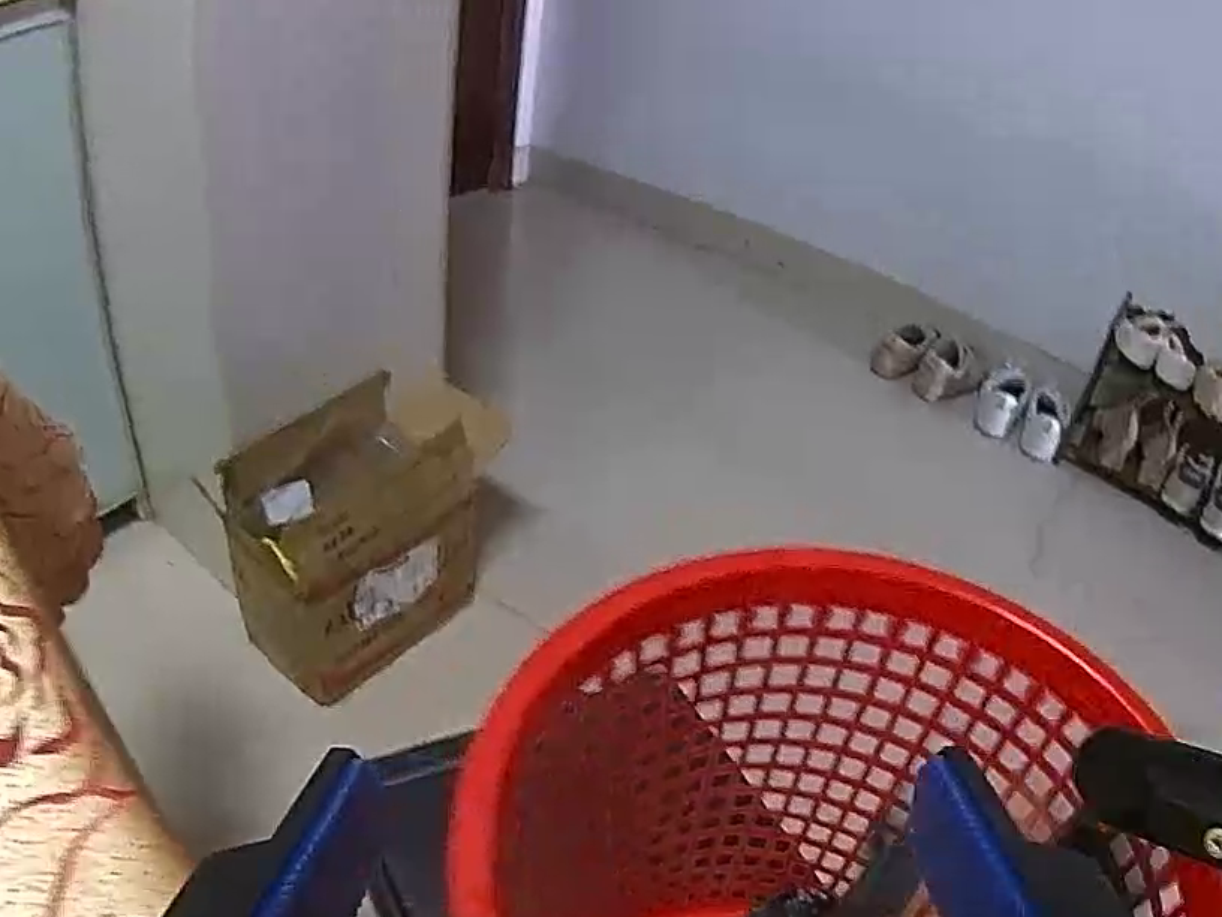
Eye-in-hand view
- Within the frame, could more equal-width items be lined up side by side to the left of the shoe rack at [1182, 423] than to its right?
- yes
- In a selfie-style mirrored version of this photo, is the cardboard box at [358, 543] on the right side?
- yes
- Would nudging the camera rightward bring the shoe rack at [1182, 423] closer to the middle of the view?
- yes
